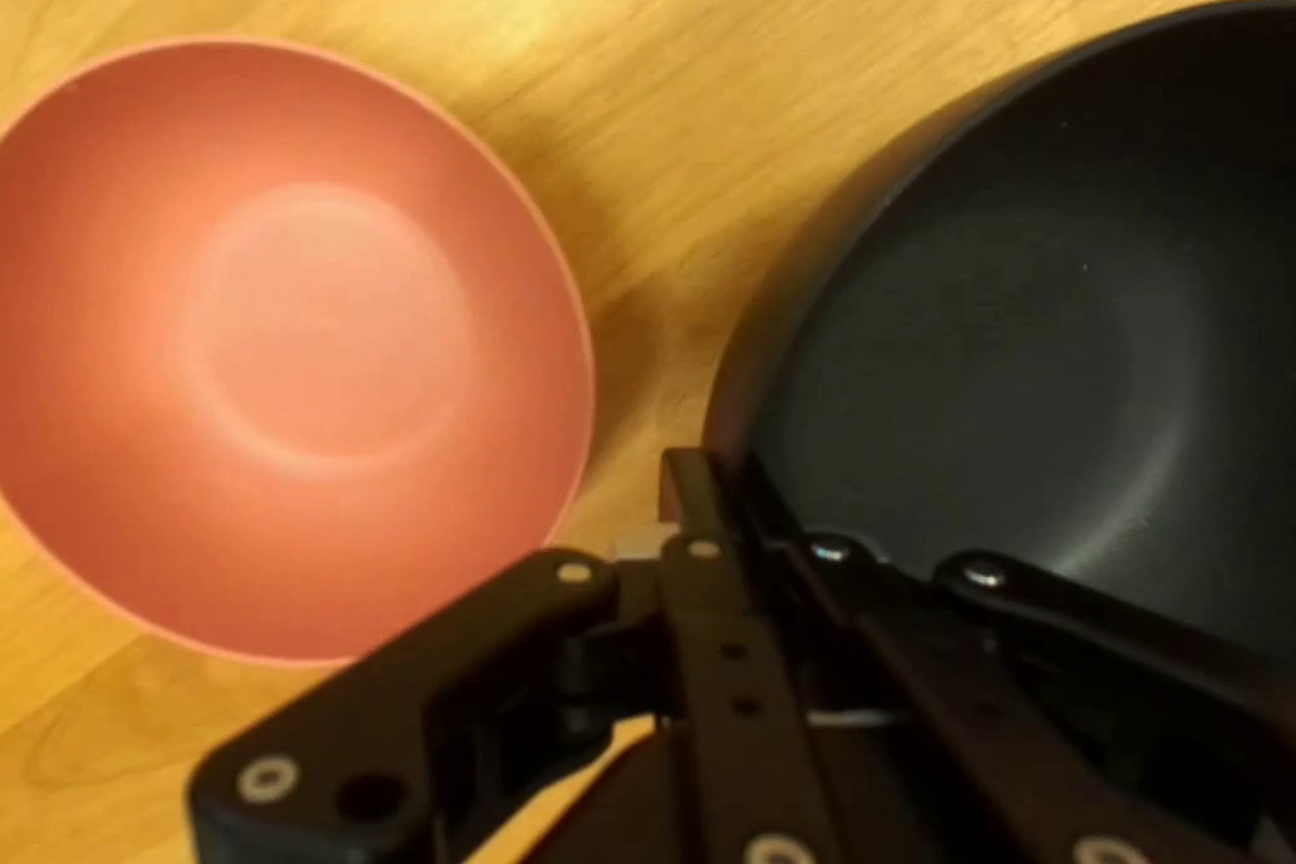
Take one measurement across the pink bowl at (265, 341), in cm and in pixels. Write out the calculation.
True size: about 16.9 cm
Edges: (4, 500), (514, 181)
Size in the image = sqrt((514 - 4)^2 + (500 - 181)^2) = 602 px
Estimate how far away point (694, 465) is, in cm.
15.9
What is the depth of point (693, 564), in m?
0.12
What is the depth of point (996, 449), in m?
0.21
